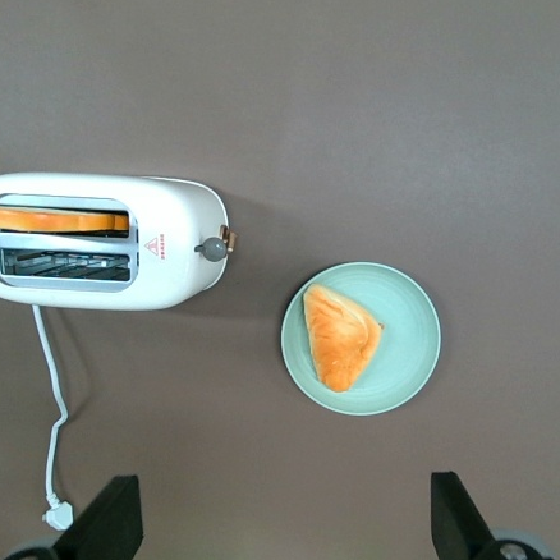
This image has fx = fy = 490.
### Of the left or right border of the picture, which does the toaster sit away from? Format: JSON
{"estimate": "right"}

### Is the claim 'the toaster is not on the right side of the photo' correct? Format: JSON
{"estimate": "yes"}

